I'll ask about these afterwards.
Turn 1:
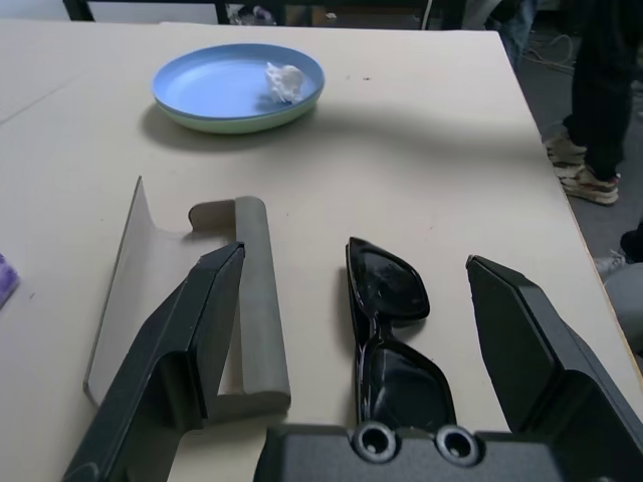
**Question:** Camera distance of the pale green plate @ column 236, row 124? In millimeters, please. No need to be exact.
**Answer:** It's 386 millimeters away.

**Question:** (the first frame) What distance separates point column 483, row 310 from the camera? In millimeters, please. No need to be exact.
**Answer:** Depth: 112 millimeters.

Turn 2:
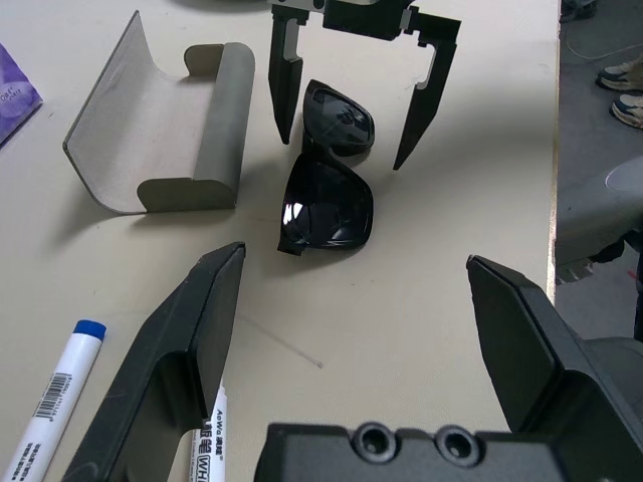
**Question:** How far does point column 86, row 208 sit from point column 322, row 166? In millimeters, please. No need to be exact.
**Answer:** Around 155 millimeters.

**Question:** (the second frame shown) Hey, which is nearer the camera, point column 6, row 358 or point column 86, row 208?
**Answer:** Point column 6, row 358 is nearer the lens.

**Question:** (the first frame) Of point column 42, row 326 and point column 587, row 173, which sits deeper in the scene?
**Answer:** I'd go with point column 587, row 173.

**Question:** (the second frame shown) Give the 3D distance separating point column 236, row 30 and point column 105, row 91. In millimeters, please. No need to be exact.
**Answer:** 185 millimeters

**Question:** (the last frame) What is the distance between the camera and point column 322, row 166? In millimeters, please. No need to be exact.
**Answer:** Roughly 240 millimeters.

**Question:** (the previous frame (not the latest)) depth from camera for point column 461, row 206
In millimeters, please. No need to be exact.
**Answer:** Looks like 323 millimeters.

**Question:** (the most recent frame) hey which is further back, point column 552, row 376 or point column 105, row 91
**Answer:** The farther one is point column 105, row 91.

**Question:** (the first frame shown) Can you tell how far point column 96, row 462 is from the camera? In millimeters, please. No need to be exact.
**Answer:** The camera is 60 millimeters from point column 96, row 462.

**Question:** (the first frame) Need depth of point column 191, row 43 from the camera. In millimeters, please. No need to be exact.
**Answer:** Around 626 millimeters.

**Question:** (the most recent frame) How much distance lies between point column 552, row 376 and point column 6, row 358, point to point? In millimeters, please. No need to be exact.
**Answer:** About 238 millimeters apart.

